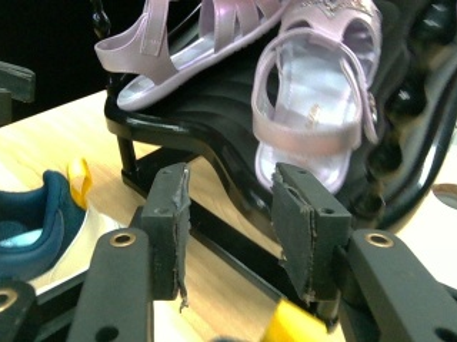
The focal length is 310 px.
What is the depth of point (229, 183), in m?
0.207
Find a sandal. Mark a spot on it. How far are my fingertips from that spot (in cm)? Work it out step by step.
Where the fingertips would meet: at (229, 194), depth ≈ 11.2 cm
Sandal: at (322, 133), depth ≈ 14.3 cm
Ahead = object depth - fingertip depth = 14.3 - 11.2 = 3.1 cm
Right of the fingertips ≈ 4.5 cm
Down from the fingertips ≈ -2.6 cm
Straight-line distance = √(ahead² + right² + down²) = √(3.1² + 4.5² + (-2.6)²) = 6.1 cm
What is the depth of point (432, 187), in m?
0.170
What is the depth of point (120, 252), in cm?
6.7
